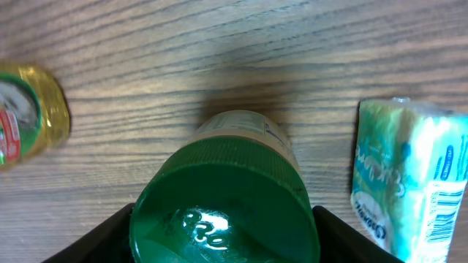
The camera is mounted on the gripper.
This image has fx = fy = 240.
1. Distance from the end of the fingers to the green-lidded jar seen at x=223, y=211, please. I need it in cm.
~2.9 centimeters.
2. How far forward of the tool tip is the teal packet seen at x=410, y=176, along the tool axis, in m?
~0.013 meters.
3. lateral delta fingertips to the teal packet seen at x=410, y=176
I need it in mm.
Right by 77 millimeters.
